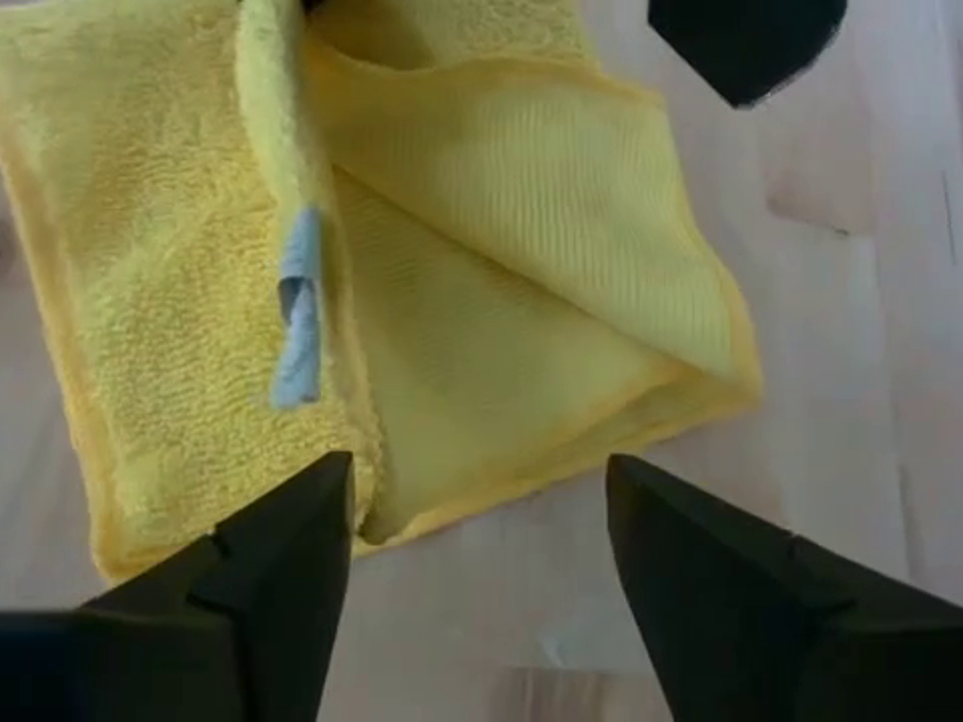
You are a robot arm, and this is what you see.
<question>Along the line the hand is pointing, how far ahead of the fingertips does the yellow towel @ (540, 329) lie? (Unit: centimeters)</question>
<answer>6.3</answer>
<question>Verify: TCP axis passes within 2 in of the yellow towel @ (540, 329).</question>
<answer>Yes</answer>
